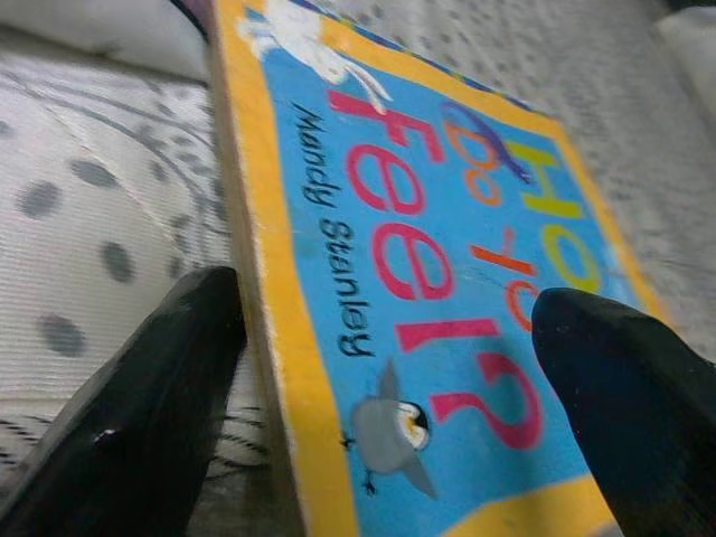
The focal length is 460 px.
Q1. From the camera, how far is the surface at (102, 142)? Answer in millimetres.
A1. 96

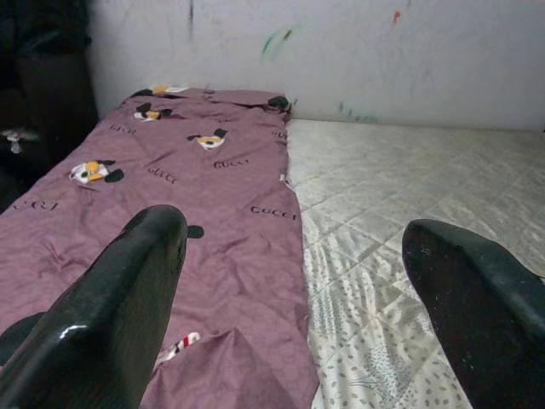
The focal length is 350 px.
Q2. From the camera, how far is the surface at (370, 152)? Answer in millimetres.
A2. 1147

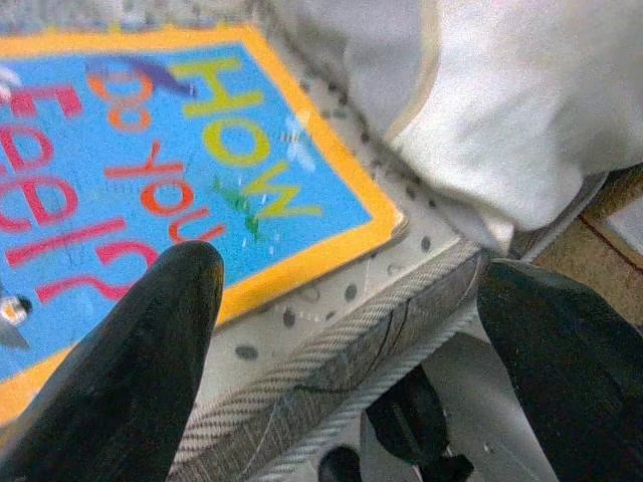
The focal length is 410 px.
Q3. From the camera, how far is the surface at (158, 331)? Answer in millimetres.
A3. 66

